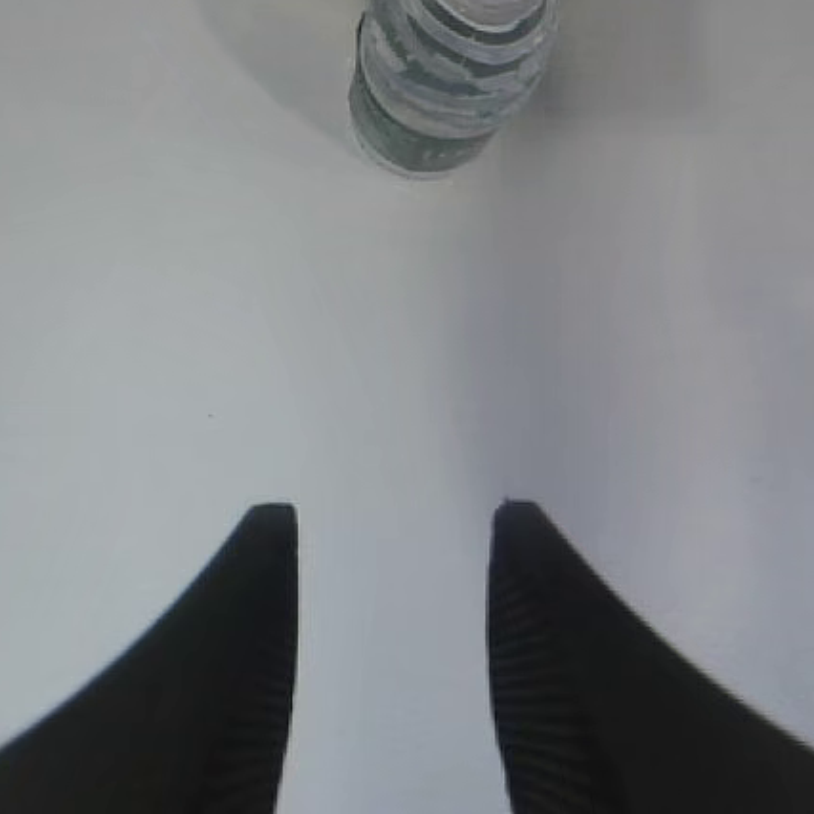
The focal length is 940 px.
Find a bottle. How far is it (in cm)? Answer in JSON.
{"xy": [457, 29], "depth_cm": 25.7}
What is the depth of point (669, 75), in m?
0.408
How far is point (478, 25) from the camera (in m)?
0.253
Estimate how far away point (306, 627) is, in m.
0.385
